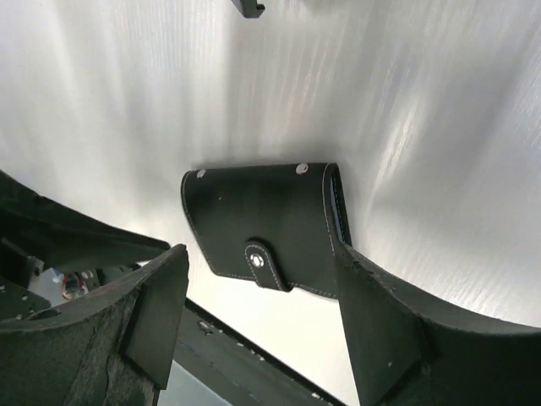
the spot at <489, 233> depth value	14.1 centimetres
sensor-to-spot at <89, 103> distance	26.0 centimetres
nearer item, the spot at <124, 340> vs the spot at <174, 159>	the spot at <124, 340>
closest to lens, the spot at <193, 367> or the spot at <460, 293>	the spot at <460, 293>
